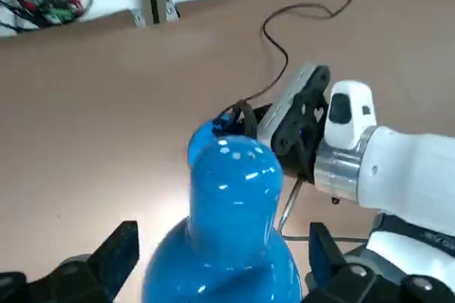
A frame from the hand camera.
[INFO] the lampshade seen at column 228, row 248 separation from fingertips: 0.03m
